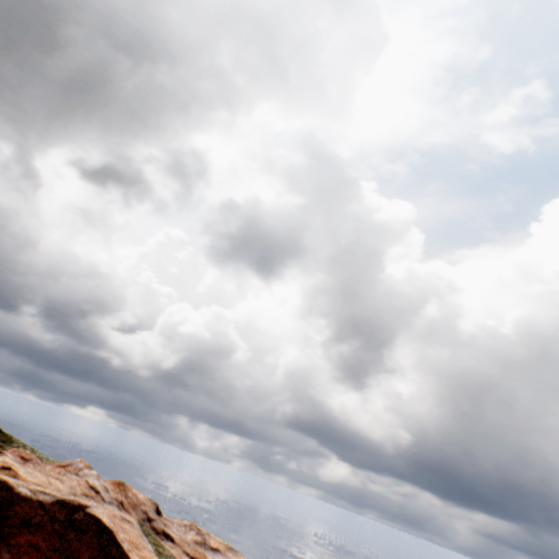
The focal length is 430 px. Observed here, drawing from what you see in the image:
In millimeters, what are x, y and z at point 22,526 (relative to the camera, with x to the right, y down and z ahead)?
(-15178, 14065, 24803)

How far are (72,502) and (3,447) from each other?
20952mm

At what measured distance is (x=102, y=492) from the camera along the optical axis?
3719cm

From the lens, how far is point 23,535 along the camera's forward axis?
24.5 m

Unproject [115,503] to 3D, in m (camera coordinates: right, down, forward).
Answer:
(-14.97, 19.40, 38.74)

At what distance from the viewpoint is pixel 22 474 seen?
28.5 metres

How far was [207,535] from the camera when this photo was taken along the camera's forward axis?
161 feet

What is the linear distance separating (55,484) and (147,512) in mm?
13463

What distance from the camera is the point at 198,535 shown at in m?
47.7

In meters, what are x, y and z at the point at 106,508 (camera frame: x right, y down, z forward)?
(-14.60, 18.38, 35.77)

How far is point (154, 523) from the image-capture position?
4290cm

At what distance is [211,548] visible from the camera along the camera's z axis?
47593 millimetres

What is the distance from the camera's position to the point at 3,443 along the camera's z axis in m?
41.8

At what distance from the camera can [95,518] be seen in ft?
86.4
